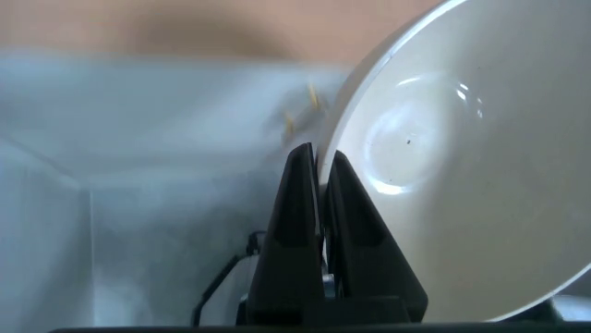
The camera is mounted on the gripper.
[request] Which is the closer of the two, the spot at pixel (208, 245) or the spot at pixel (560, 141)?
[reply] the spot at pixel (560, 141)
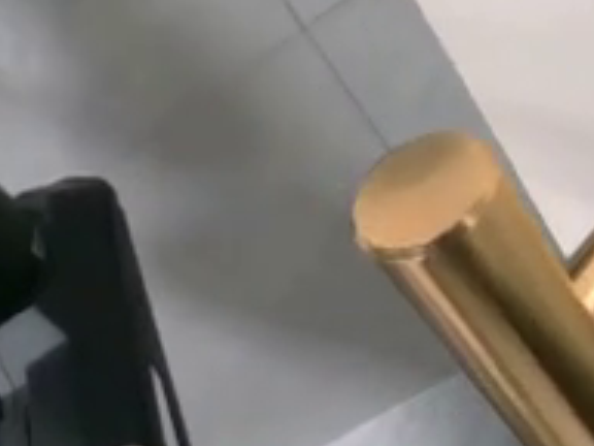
[request] Which is the closer of the two, the spot at pixel (292, 394) or the spot at pixel (13, 91)?
[reply] the spot at pixel (13, 91)
